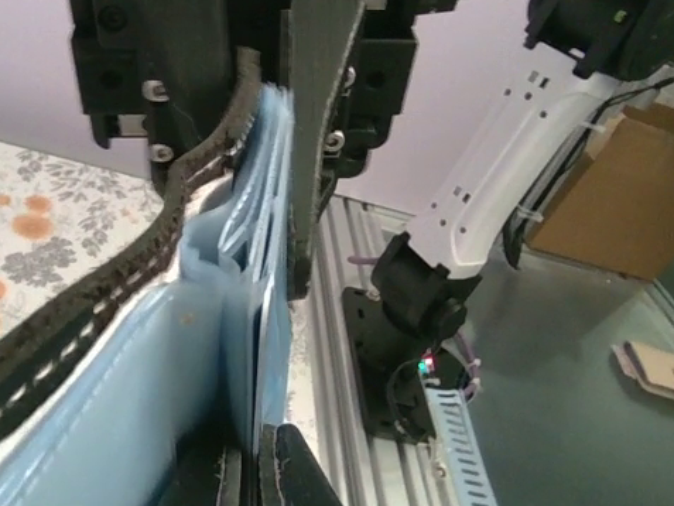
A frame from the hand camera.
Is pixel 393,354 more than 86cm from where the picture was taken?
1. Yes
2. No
2. No
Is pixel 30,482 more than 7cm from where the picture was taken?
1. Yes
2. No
2. No
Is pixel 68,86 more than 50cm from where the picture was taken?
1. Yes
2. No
1. Yes
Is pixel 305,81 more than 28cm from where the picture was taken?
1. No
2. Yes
1. No
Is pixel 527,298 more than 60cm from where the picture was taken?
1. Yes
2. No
1. Yes
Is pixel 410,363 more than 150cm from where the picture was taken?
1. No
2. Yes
1. No
